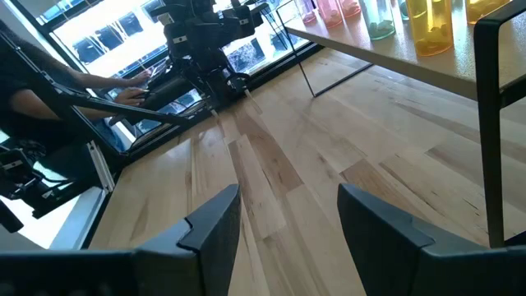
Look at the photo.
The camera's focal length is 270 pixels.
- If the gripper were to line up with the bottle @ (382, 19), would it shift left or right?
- right
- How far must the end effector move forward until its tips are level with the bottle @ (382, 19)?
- ~161 mm
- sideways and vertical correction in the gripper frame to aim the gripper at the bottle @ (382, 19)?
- right 89 mm, then up 80 mm
